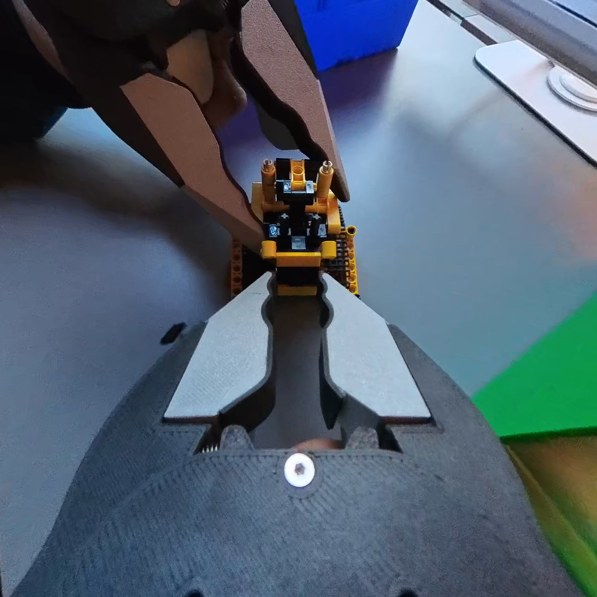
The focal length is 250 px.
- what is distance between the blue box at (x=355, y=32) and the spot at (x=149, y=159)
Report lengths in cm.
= 29.8
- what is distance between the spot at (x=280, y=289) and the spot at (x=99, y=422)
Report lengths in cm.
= 12.6
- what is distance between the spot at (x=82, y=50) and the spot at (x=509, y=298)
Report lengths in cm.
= 27.5
